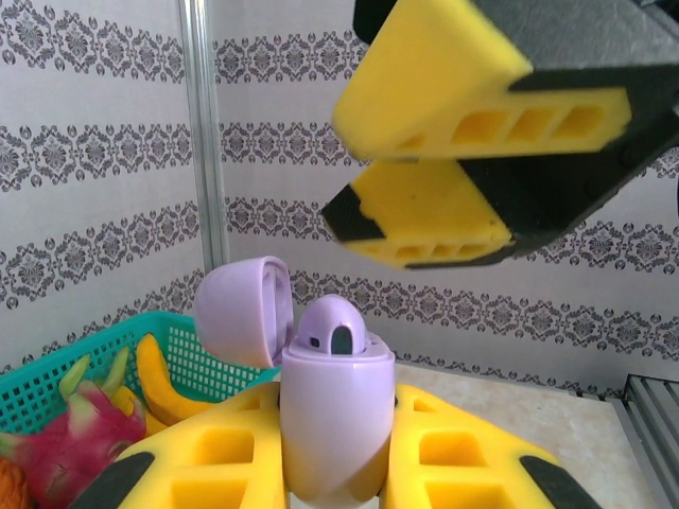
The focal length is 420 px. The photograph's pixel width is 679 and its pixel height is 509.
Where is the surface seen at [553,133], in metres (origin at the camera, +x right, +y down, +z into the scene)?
(0.050, -0.028, 0.094)

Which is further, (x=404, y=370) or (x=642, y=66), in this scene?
(x=404, y=370)

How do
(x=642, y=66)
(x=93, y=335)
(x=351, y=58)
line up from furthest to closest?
(x=351, y=58) → (x=93, y=335) → (x=642, y=66)

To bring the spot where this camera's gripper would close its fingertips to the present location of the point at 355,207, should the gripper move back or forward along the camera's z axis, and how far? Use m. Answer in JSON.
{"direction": "forward", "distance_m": 0.044}

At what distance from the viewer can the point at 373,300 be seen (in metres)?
0.750

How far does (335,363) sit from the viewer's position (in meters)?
0.066

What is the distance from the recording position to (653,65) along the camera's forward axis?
0.078m

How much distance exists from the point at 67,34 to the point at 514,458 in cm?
64.9

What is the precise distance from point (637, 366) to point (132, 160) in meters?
0.827

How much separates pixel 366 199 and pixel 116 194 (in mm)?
573

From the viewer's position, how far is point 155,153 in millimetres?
668

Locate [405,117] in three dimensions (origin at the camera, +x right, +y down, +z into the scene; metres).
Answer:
(0.015, -0.029, 0.085)

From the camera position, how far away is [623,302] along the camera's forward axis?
2.002 feet

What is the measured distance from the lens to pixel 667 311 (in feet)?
1.948

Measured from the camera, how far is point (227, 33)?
27.30 inches

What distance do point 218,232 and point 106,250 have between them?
230 millimetres

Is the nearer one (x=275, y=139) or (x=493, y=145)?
(x=493, y=145)

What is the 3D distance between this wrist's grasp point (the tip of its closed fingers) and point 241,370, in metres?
0.479

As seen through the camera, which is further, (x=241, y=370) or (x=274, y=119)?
(x=274, y=119)

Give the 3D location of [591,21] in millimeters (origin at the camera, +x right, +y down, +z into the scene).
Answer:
(50, -46, 80)

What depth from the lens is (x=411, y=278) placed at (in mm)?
714

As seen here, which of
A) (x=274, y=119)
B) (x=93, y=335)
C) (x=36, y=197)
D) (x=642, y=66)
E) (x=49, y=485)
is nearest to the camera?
(x=642, y=66)

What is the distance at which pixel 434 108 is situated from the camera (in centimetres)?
8.1

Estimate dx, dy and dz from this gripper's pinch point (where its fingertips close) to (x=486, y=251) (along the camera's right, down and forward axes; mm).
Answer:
(55, -36, 57)

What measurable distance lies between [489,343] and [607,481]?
0.271m

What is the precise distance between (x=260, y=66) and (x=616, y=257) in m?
0.625

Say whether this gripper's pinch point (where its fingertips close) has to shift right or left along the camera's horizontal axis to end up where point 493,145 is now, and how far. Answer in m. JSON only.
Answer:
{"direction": "right", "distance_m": 0.036}
